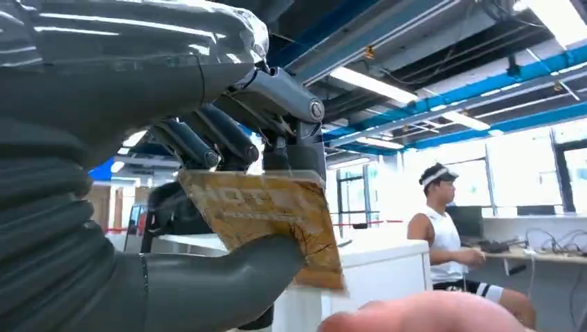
depth of the spot at pixel <401, 293> (millimetres): 378
